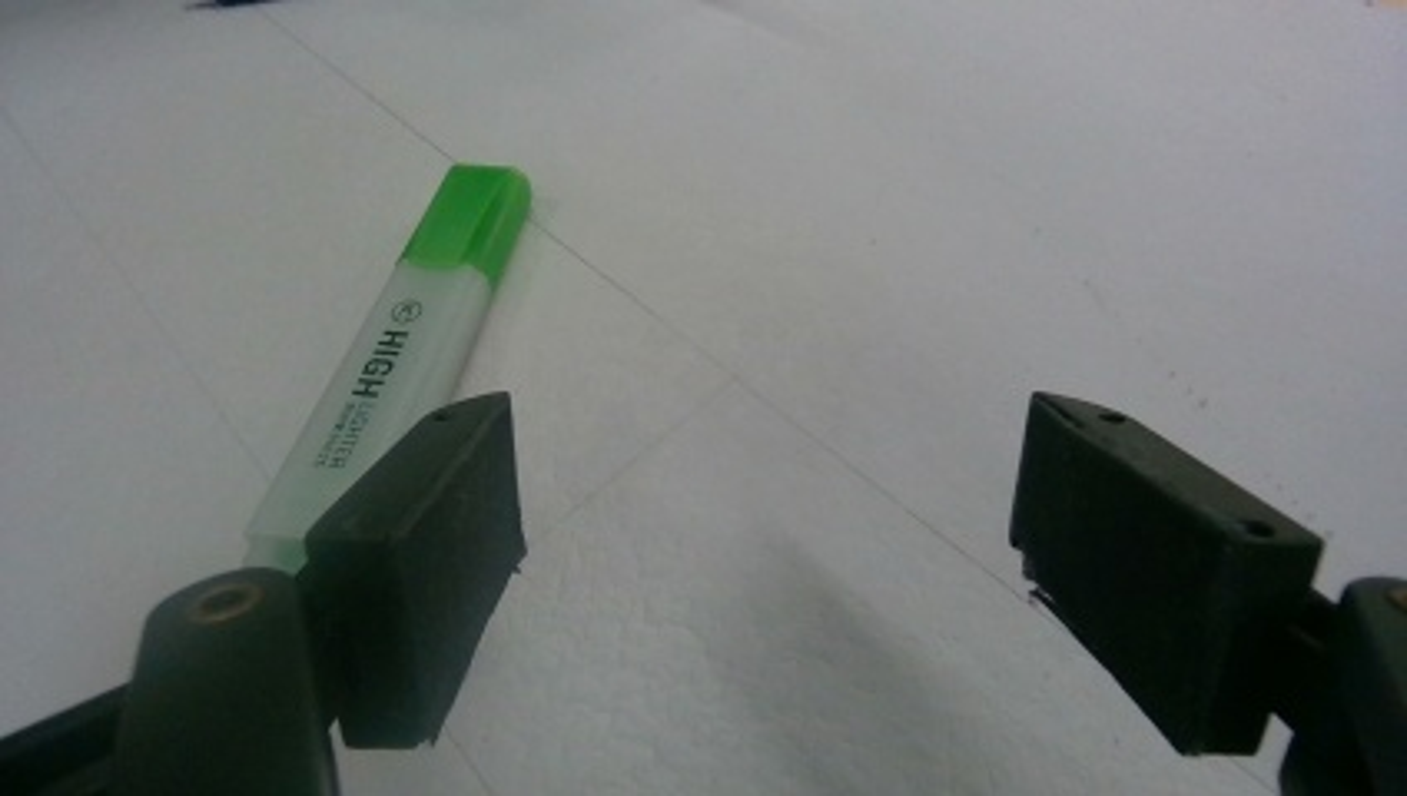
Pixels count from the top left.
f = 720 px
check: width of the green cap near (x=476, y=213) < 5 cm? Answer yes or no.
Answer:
Yes
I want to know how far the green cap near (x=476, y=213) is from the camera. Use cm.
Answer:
18.6
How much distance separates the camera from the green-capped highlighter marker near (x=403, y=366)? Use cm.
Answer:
15.7
